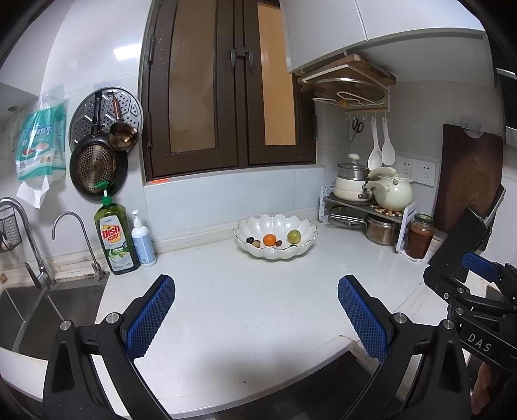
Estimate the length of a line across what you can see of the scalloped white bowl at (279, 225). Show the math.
True span ≈ 27.4 cm
Edge pixels: (236, 237), (316, 235)
Span in pixels = √((316 - 236)² + (237 - 235)²) = 80 px
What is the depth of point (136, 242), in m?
0.541
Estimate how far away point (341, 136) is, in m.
0.856
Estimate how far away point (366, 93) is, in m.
0.503
